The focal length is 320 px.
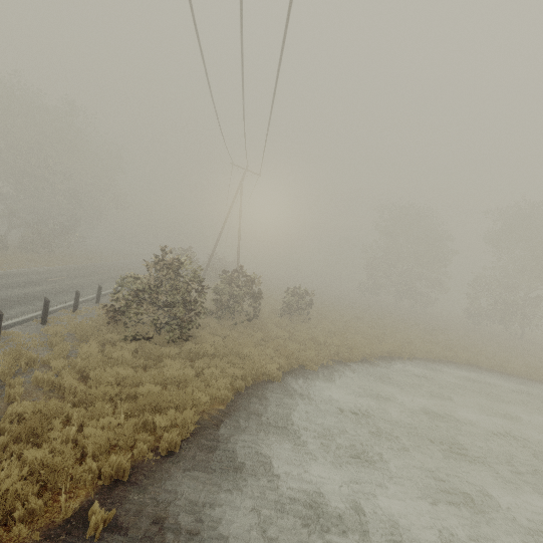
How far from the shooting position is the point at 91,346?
10010mm

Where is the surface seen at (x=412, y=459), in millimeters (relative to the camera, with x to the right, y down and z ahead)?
(3690, 4933, 8416)

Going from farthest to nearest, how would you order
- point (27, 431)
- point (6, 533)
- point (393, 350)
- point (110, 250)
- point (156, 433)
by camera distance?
point (110, 250) → point (393, 350) → point (156, 433) → point (27, 431) → point (6, 533)

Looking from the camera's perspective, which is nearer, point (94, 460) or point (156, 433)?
point (94, 460)

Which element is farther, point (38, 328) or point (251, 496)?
point (38, 328)

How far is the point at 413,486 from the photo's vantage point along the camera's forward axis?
7.30 m

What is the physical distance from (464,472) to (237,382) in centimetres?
659

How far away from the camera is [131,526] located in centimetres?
496

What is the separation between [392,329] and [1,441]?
23007 millimetres

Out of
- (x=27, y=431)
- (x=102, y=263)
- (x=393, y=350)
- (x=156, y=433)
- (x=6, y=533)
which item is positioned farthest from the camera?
(x=102, y=263)

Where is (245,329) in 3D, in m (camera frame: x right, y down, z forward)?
(-1.33, 3.04, 16.62)

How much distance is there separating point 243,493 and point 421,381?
1165 centimetres

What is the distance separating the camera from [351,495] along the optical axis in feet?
21.8

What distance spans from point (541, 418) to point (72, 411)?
1681 cm

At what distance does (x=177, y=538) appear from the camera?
4910 millimetres

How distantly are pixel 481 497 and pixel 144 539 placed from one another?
286 inches

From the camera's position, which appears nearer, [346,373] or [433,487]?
[433,487]

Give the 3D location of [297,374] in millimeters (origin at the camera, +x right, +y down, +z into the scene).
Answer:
(1045, 4110, 12721)

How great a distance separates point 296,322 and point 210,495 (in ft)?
50.8

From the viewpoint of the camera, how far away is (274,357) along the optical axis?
13188 mm

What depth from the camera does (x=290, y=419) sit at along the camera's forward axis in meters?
9.24
